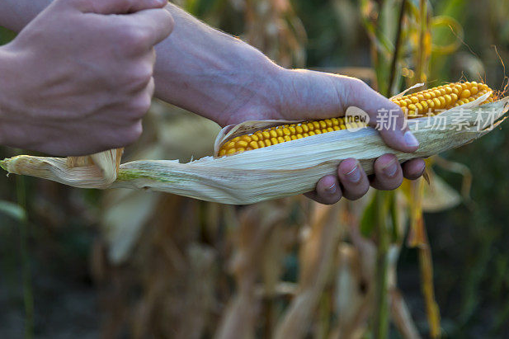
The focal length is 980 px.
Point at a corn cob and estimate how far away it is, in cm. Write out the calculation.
Position in the image: (320, 126)
Edge pixels: (219, 151), (488, 89)
Span in the image = √((488 - 219)² + (151 - 89)²) = 276 px
Actual span ≈ 17.8 cm
Depth = focal length · actual span / span in the image = 980 · 17.8 / 276 = 63.2 cm
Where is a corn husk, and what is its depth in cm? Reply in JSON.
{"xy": [268, 161], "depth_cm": 60.9}
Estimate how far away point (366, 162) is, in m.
0.63
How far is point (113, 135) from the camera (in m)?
0.50
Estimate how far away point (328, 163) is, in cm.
61.6
